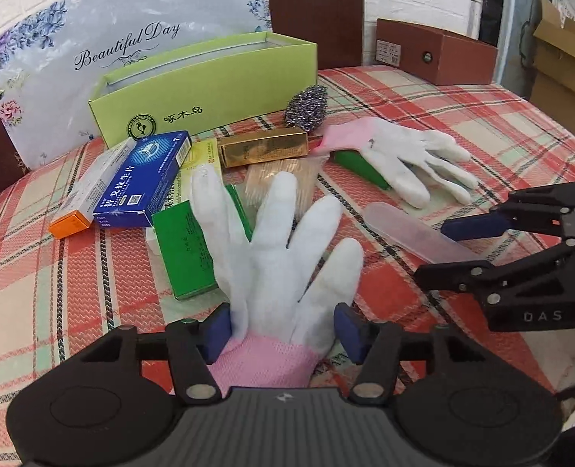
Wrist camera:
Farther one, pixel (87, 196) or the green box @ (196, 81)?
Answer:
green box @ (196, 81)
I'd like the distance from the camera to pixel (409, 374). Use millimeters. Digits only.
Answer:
138
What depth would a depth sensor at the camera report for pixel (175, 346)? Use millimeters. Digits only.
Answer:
79
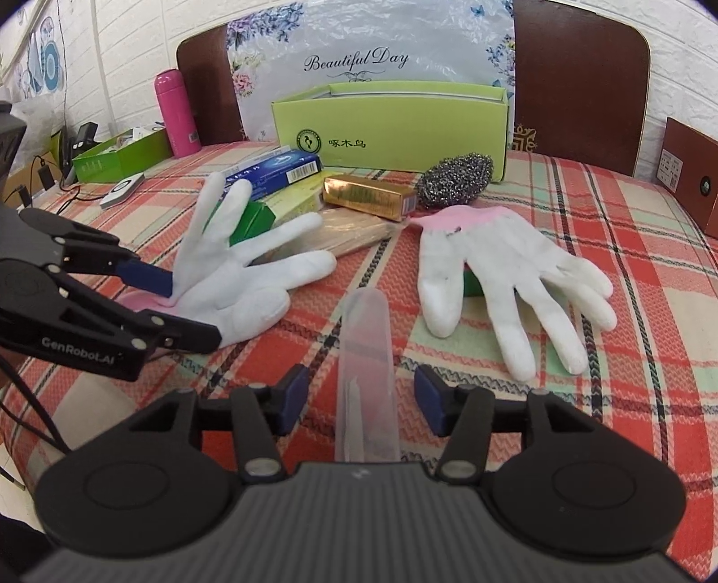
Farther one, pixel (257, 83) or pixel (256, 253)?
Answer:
pixel (257, 83)
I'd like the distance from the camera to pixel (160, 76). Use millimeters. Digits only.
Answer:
466
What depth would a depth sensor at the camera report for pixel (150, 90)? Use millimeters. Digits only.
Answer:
596
